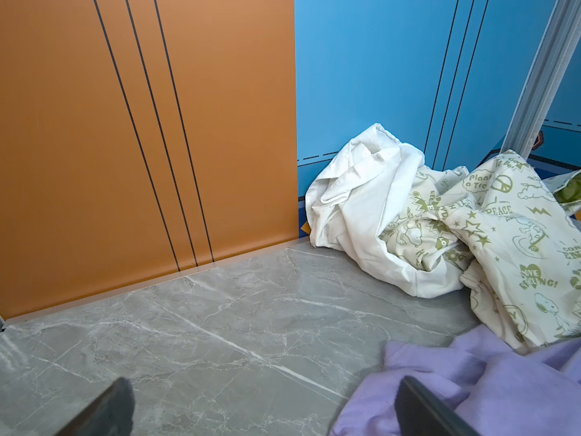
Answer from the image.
the soft lilac-purple cloth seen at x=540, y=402 L/R of the gripper: right
the soft lilac-purple cloth range from camera (inches): 9.6
the soft lilac-purple cloth vertical alignment error from the gripper axis, hand camera (inches; use signs: + is up): -5.7
